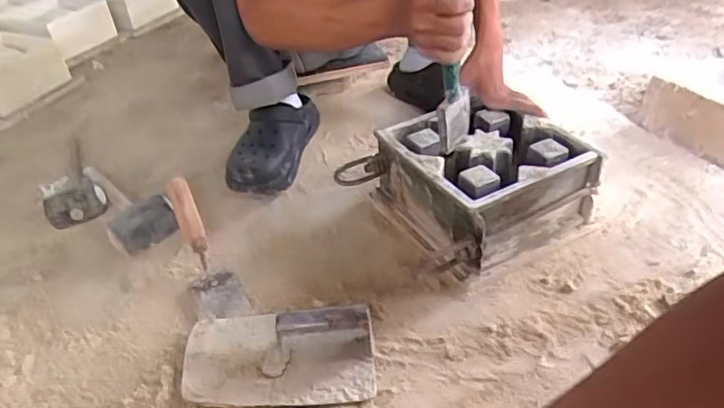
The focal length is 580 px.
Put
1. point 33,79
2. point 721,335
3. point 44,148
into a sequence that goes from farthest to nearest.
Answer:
point 33,79
point 44,148
point 721,335

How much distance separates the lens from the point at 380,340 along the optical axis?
27.58 inches

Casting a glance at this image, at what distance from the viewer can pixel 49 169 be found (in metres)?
1.073

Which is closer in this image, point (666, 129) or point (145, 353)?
point (145, 353)

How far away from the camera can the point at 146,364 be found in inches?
27.46

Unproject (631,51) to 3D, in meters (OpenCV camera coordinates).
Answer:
(0.635, -0.360, 1.355)

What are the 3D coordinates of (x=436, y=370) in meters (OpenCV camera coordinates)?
(0.086, 0.192, 0.666)

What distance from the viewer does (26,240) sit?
0.936 m

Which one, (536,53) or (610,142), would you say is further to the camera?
(536,53)

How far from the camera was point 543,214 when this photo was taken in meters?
0.785

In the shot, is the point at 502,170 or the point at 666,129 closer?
the point at 502,170

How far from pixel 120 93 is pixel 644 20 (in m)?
1.346

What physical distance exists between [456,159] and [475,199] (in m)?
0.109

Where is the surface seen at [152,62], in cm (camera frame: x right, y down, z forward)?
(-49.3, -33.2, 135.7)

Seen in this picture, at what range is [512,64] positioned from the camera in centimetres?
128.1

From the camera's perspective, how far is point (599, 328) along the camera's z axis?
0.702 m

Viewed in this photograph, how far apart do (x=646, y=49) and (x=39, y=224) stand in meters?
1.340

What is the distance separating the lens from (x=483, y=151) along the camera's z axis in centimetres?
79.1

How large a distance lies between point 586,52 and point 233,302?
1.041m

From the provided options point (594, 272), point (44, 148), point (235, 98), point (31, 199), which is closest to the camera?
point (594, 272)

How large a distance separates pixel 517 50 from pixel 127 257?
0.994 metres

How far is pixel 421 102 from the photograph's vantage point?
1136 millimetres

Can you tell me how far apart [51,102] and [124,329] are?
0.715 metres
